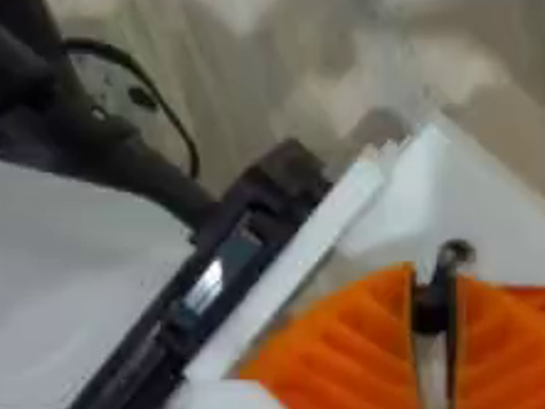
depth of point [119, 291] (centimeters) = 21.0
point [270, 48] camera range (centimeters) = 40.7
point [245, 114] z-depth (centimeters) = 41.5
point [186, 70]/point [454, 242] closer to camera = point [454, 242]
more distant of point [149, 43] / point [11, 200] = point [149, 43]
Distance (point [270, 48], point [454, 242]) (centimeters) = 20.9
